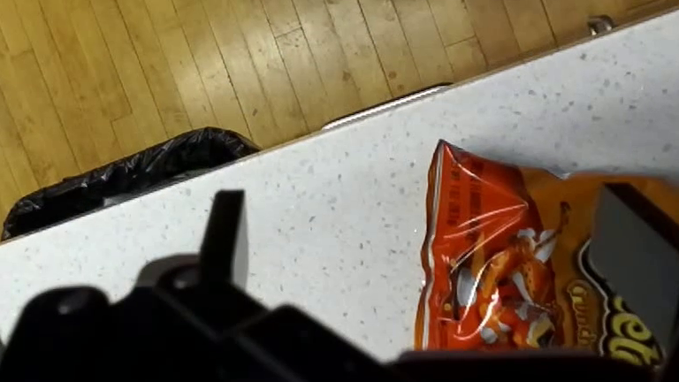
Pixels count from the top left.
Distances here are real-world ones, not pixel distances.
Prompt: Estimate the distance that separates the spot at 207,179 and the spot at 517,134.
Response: Roughly 158 mm

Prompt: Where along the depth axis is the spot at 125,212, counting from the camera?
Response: Roughly 356 mm

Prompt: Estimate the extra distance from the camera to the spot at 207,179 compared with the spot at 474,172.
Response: Roughly 52 mm

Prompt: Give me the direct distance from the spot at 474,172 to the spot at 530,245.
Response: Roughly 38 mm

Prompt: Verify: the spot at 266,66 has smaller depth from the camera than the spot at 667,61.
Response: No

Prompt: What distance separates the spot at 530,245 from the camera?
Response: Roughly 283 mm

